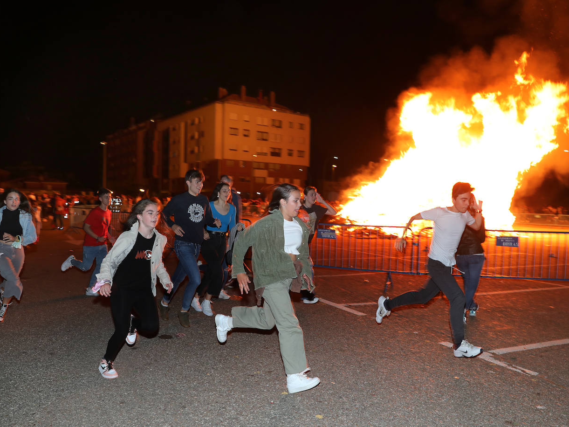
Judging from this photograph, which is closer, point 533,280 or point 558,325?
point 558,325

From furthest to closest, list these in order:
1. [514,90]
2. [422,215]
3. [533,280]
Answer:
[514,90] > [533,280] > [422,215]

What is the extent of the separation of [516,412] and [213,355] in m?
2.88

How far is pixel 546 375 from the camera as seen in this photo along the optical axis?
4.52 meters

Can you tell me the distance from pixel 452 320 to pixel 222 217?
338cm

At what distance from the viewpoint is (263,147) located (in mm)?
67453

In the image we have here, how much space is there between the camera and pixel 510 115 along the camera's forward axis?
50.9 feet

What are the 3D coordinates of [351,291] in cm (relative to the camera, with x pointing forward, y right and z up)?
(856, 127, -147)

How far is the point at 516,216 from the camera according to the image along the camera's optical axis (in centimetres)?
3417

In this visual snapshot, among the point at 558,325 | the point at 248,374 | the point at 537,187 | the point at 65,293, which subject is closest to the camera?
the point at 248,374

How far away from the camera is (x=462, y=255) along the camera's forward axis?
649cm

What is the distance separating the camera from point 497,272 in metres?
11.4

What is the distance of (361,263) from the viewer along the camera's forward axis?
1200 centimetres

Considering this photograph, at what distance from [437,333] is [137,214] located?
4016mm

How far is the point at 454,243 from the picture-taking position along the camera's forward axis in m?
5.16

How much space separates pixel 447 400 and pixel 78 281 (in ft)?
24.7

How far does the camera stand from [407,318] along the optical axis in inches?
259

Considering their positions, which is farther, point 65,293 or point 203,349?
point 65,293

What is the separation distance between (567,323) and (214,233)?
17.2 feet

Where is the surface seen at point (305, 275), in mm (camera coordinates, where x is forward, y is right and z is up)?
(4505, 208, -615)

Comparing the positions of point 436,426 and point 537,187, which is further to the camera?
point 537,187

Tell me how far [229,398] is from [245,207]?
26.7 metres

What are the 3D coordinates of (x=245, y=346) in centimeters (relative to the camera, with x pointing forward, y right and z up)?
(523, -45, -154)
